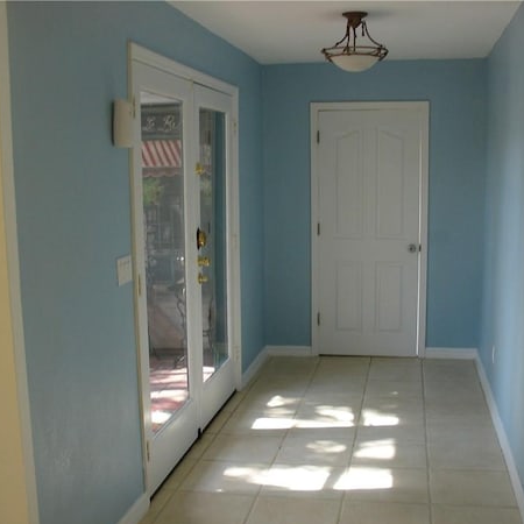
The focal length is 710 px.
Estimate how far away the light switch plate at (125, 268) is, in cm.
290.6
